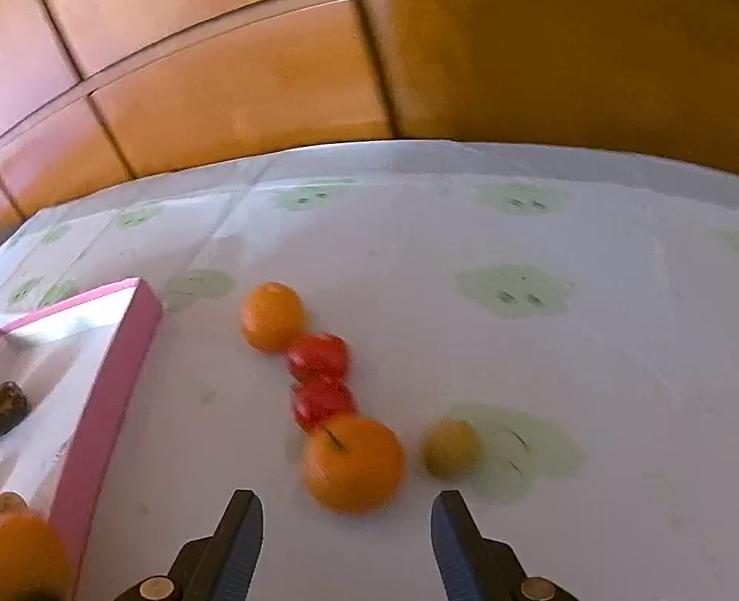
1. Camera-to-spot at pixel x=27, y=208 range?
I'd say 693 millimetres.
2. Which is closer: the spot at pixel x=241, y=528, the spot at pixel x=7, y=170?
The spot at pixel x=241, y=528 is nearer.
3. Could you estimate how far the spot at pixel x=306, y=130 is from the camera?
Its depth is about 460 millimetres.
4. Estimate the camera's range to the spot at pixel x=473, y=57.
The camera is 357 millimetres from the spot at pixel x=473, y=57.
